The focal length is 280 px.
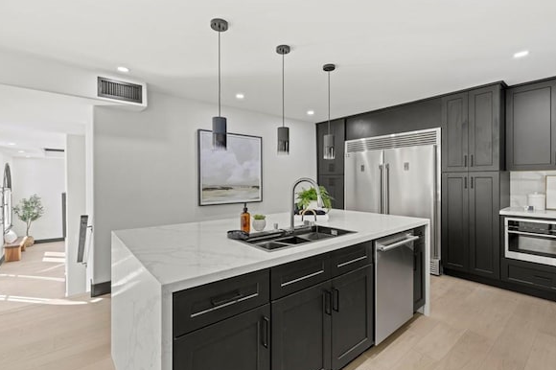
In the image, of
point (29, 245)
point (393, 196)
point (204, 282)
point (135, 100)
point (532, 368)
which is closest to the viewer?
point (204, 282)

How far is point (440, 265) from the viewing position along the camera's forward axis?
3.84 metres

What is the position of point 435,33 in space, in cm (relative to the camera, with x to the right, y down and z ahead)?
(124, -120, 216)

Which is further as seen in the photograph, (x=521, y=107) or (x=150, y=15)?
(x=521, y=107)

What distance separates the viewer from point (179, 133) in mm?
3914

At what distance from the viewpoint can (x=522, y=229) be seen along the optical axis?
314 cm

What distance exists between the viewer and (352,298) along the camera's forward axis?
1.93 metres

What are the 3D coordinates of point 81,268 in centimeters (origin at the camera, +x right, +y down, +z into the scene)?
(-308, 132, 455)

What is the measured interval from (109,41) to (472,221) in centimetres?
438

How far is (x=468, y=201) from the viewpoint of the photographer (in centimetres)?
359

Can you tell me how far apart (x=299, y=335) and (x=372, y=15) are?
2.13 meters

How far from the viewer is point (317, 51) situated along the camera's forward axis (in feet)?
8.16

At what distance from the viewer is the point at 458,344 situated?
2214mm

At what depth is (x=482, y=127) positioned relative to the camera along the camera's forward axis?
3436 mm

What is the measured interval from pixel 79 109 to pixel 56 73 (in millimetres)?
703

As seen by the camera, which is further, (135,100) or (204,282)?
(135,100)

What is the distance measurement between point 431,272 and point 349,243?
274 centimetres

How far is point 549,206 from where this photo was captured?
10.9 feet

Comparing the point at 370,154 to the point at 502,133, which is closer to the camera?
the point at 502,133

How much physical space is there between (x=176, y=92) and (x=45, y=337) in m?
2.86

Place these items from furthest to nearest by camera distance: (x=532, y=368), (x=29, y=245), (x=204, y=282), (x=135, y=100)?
(x=29, y=245) → (x=135, y=100) → (x=532, y=368) → (x=204, y=282)

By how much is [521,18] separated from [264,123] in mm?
3494

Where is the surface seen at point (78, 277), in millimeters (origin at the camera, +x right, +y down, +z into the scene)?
(-3102, 1436, 4511)
